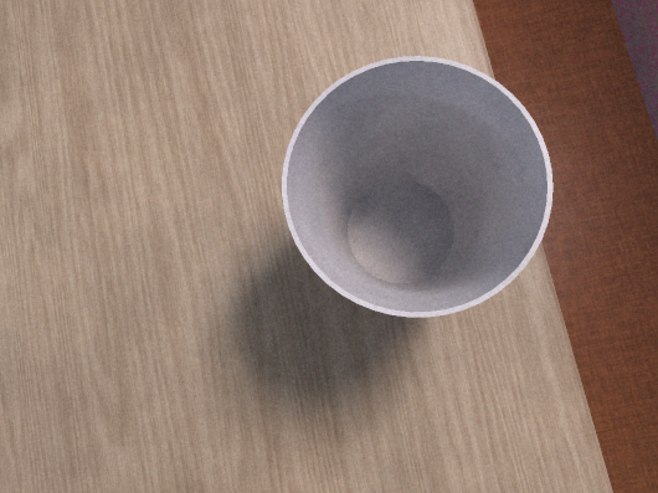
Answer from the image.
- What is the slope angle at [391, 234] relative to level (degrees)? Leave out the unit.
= 0
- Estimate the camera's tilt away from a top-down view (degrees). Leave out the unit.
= 7
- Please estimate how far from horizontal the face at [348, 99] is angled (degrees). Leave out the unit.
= 86
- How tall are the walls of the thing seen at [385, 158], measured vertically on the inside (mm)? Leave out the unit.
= 101
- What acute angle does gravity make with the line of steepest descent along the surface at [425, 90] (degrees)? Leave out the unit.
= 5
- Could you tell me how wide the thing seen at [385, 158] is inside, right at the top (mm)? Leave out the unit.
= 72
